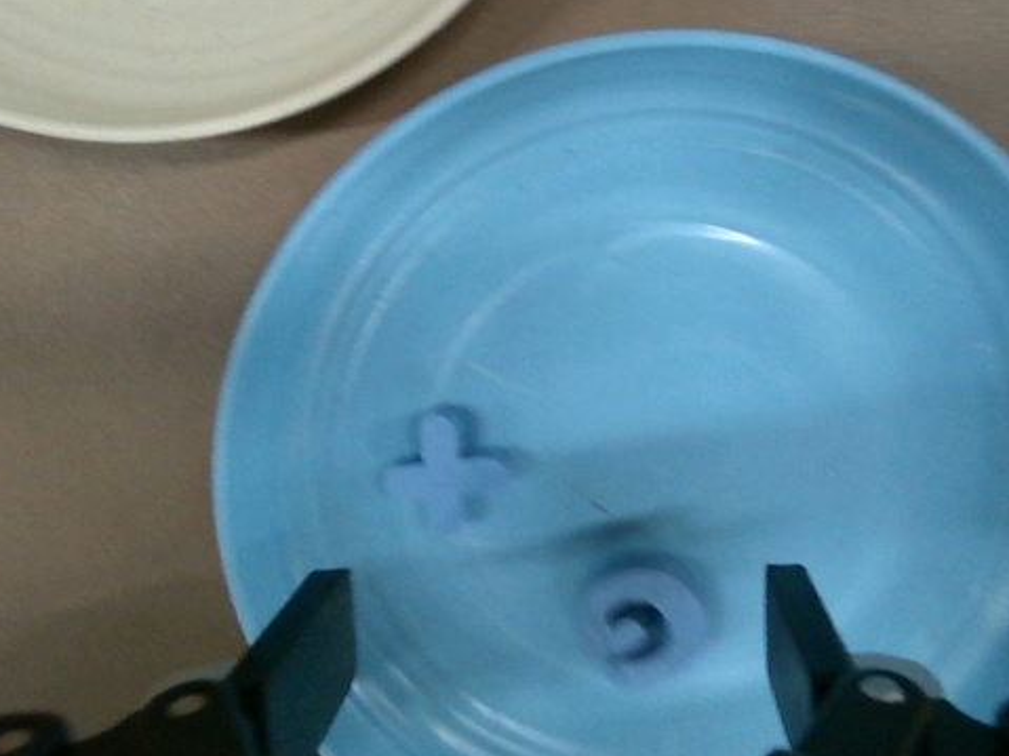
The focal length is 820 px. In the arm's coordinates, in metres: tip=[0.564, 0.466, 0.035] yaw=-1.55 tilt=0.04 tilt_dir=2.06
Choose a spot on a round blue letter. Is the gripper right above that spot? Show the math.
Round blue letter: pixel (643, 611)
Spot straight below the gripper: (571, 517)
Offset right in the image ≈ 0.016 m
Offset up in the image ≈ -0.024 m
Image right, in the arm's axes = (cos(yaw), sin(yaw)) = (cos(-1.55), sin(-1.55)) = (0.021, -1.000)
Image up, in the arm's axes = (-sin(yaw), cos(yaw)) = (1.000, 0.021)
Move = offset right × image right + offset up × image up = 0.016 × (0.021, -1.000) + (-0.024) × (1.000, 0.021) = (-0.024, -0.017) m
Goal = tip + move = (0.564, 0.466) + (-0.024, -0.017) = (0.540, 0.449) m
Length of the move = √((-0.024)² + (-0.017)²) = 0.029 m
Lined up (within 0.02 m)? 0.029 ≥ 0.02, so no
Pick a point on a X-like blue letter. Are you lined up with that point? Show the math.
X-like blue letter: pixel (449, 472)
Spot straight below the gripper: (571, 517)
Offset right in the image ≈ -0.030 m
Offset up in the image ≈ 0.012 m
Image right, in the arm's axes = (cos(yaw), sin(yaw)) = (cos(-1.55), sin(-1.55)) = (0.021, -1.000)
Image up, in the arm's axes = (-sin(yaw), cos(yaw)) = (1.000, 0.021)
Move = offset right × image right + offset up × image up = -0.030 × (0.021, -1.000) + 0.012 × (1.000, 0.021) = (0.011, 0.030) m
Goal = tip + move = (0.564, 0.466) + (0.011, 0.030) = (0.575, 0.496) m
Length of the move = √(0.011² + 0.030²) = 0.032 m
Lined up (within 0.02 m)? 0.032 ≥ 0.02, so no
